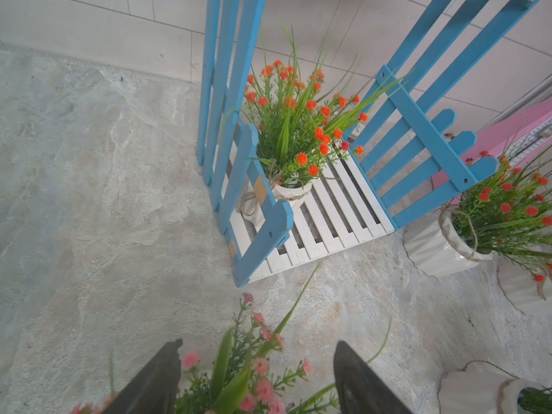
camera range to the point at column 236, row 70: 18 centimeters
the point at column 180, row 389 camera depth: 20 centimeters
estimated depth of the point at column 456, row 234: 34 centimeters
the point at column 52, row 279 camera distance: 23 centimeters
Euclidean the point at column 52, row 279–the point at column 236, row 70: 27 centimeters
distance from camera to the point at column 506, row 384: 27 centimeters
